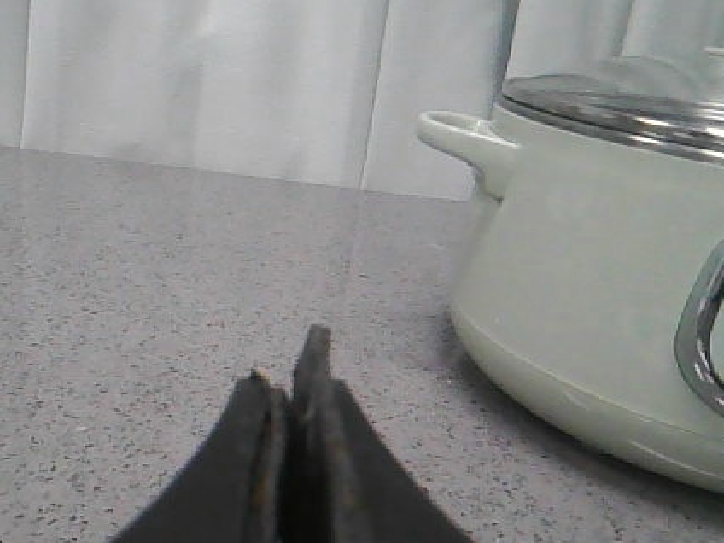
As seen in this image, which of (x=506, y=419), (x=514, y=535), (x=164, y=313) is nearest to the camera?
(x=514, y=535)

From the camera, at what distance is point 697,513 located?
1.089ft

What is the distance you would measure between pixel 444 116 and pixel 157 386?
18.6 cm

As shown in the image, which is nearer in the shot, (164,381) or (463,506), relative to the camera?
(463,506)

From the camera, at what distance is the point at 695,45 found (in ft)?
2.554

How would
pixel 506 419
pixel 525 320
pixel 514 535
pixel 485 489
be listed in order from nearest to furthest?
pixel 514 535 < pixel 485 489 < pixel 525 320 < pixel 506 419

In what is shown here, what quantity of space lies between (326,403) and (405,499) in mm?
28

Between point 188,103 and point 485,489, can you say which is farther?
point 188,103

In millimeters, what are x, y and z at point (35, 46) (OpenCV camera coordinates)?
(-287, -197, 715)

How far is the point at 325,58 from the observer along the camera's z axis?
74.4cm

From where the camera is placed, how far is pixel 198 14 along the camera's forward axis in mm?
723

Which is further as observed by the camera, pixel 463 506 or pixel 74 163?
pixel 74 163

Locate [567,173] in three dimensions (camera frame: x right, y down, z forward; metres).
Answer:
(0.080, -0.038, 0.333)

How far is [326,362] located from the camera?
0.473 feet

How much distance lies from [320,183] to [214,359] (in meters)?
0.413

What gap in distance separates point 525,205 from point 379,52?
0.429 meters

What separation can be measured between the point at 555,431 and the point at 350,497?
0.308 meters

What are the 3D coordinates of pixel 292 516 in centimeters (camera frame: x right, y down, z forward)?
(-0.9, 3.2, 11.0)

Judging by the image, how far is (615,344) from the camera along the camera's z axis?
12.71 inches

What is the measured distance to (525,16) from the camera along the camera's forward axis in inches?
29.01

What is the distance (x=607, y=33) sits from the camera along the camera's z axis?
76.2 centimetres

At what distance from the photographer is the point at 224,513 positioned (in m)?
0.081

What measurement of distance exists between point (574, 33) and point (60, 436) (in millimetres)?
599
